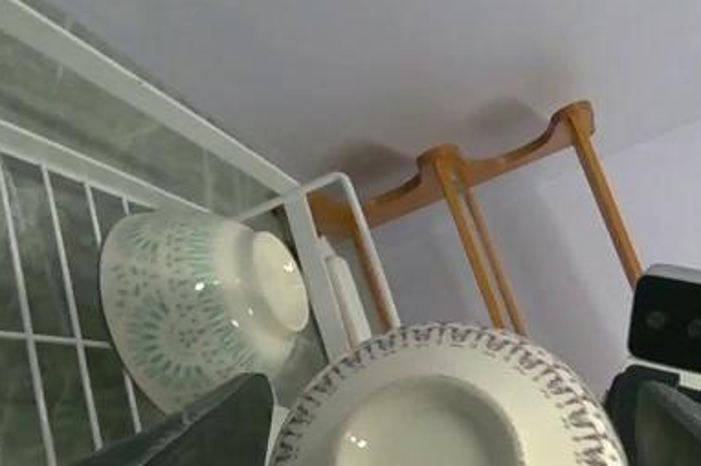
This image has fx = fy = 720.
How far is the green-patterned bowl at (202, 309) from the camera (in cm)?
34.5
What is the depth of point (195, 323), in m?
0.319
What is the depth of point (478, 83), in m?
0.686
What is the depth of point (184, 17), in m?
0.502
